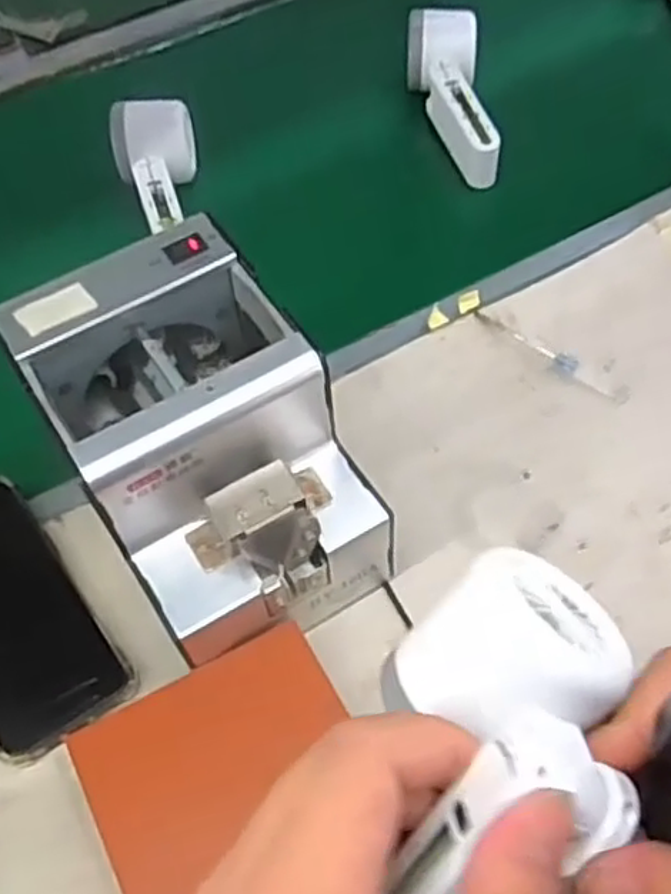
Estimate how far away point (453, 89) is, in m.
0.673
